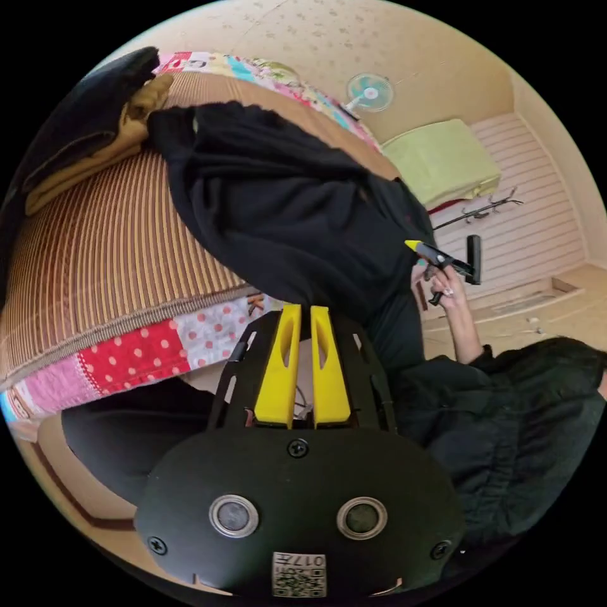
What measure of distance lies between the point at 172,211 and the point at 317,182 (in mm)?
305

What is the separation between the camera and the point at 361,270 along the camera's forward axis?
37.8 cm

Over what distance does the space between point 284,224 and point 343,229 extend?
5.91 inches

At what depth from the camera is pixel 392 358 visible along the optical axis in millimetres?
492

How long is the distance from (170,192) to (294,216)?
0.202 meters

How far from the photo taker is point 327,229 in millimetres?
322

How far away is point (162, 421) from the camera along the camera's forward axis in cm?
16.6

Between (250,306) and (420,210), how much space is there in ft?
2.717

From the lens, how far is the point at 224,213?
20.7cm

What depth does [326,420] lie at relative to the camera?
6.0 centimetres

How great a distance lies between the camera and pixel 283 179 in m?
0.281

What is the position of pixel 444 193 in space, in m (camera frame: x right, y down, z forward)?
(1.693, -1.418, 1.508)

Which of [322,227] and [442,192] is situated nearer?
[322,227]

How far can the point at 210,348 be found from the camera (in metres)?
0.198

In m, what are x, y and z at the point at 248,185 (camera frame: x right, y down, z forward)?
(-0.091, -0.194, 0.232)

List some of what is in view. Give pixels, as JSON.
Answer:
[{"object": "bed", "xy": [107, 253]}]

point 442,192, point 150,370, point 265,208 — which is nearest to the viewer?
point 150,370

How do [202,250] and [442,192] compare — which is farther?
[442,192]
